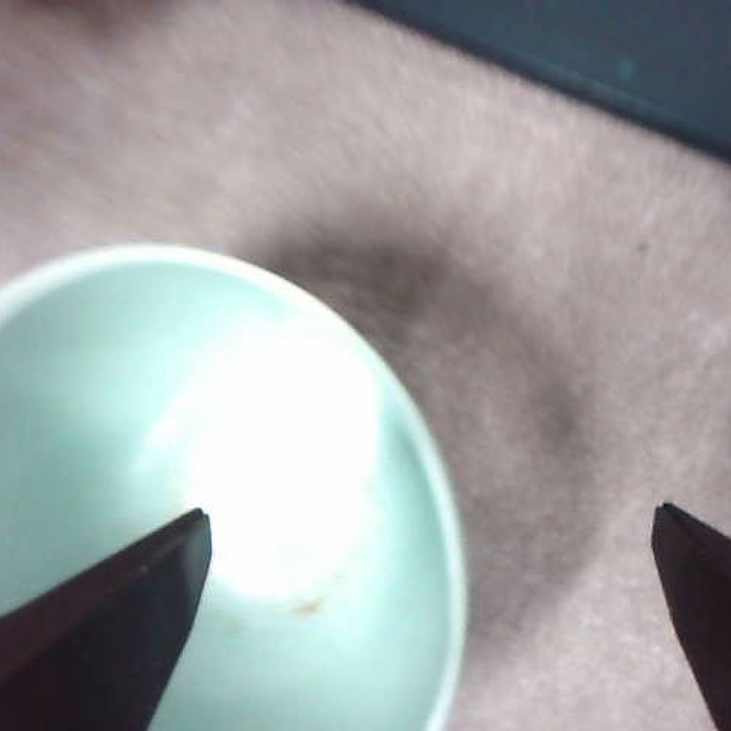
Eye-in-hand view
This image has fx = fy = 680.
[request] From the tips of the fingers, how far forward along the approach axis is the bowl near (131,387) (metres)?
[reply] 0.046 metres
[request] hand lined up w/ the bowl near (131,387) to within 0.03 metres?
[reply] no
